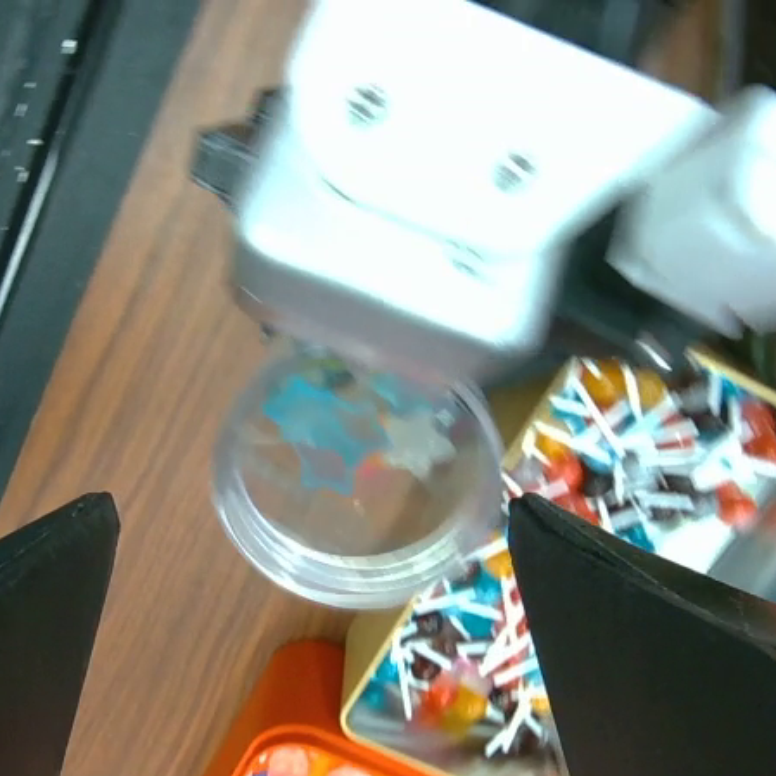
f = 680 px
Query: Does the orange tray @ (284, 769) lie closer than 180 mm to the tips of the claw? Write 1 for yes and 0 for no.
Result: 0
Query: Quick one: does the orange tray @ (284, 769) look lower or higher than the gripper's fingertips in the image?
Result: lower
